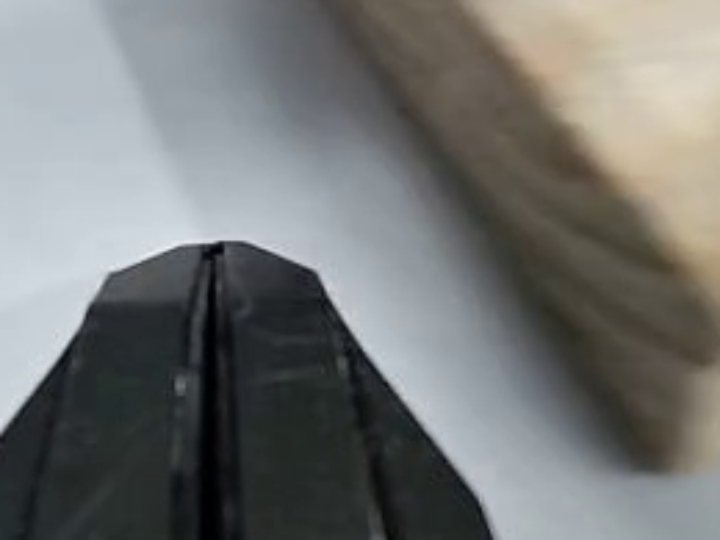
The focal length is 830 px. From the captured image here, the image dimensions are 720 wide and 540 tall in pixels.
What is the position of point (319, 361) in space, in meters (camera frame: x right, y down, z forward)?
(-0.004, 0.008, 0.074)

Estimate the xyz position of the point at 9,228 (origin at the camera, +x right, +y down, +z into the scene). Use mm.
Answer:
(-43, -5, 99)

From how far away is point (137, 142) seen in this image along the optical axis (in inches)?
4.15

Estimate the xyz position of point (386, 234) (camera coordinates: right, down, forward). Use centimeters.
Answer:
(0.3, -0.4, 9.7)

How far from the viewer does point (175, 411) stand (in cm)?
6.5

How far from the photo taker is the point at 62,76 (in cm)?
11.2

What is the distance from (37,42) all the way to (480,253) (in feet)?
0.228

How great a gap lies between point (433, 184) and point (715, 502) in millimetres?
42

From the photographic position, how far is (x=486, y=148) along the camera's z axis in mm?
98

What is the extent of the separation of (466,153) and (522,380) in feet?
0.092

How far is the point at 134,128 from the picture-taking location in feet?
0.350

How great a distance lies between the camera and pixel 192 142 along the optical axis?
105 millimetres

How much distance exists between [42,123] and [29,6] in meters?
0.024

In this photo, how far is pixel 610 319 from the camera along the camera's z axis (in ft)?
0.286

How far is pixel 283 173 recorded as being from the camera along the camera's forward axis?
0.102 meters

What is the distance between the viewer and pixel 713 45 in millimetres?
85
